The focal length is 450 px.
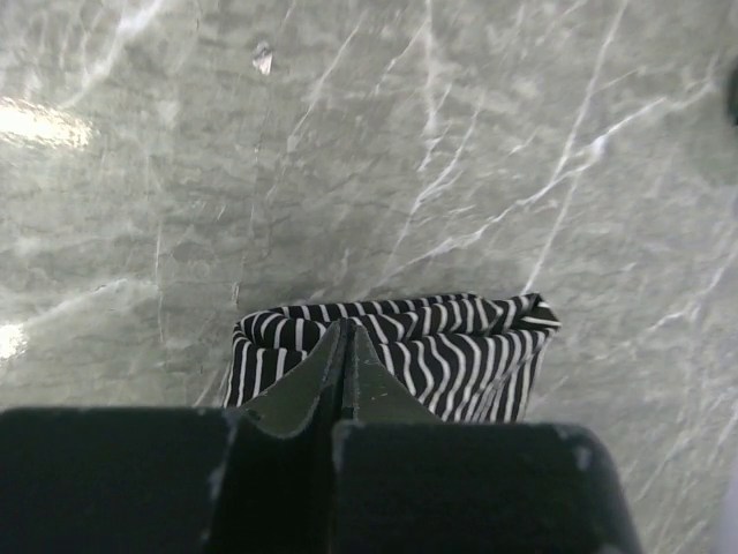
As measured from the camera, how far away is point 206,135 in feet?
0.63

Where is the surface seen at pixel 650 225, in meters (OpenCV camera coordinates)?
(0.226, -0.043, 0.356)

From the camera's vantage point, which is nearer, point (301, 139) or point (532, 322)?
point (301, 139)

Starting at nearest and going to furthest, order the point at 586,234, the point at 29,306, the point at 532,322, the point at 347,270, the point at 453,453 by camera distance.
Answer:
the point at 453,453
the point at 29,306
the point at 347,270
the point at 532,322
the point at 586,234

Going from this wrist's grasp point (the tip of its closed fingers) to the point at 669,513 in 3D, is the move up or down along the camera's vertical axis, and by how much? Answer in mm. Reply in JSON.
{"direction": "down", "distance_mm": 226}

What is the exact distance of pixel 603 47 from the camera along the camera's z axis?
29.4 centimetres

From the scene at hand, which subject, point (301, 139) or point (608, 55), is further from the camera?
point (608, 55)

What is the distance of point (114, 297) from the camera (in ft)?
0.62

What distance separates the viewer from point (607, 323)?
13.87 inches

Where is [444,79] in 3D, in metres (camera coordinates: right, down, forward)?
(0.042, -0.108, 0.242)

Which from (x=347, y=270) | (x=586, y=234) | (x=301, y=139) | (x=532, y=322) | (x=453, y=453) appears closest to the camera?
(x=453, y=453)

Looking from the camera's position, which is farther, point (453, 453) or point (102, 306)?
point (102, 306)

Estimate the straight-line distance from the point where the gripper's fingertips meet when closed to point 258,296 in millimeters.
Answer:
83

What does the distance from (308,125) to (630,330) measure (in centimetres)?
31.3

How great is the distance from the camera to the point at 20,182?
166mm

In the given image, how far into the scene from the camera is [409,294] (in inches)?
10.18

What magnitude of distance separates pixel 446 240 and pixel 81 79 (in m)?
0.19

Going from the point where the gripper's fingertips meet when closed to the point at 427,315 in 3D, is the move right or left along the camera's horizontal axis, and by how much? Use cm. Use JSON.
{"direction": "right", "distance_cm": 3.8}

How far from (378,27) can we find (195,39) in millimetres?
88

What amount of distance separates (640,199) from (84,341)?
1.225 feet

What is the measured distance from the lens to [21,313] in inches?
6.85

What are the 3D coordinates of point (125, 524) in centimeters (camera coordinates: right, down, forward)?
(-1.6, 1.6, 2.9)

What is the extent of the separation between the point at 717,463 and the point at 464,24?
54.7 cm

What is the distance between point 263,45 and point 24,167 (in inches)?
4.19

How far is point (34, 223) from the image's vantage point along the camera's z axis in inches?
6.71

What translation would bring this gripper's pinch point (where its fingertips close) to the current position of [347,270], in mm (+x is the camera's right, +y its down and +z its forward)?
(-4, -23, 88)

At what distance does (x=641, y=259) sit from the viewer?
0.36 m
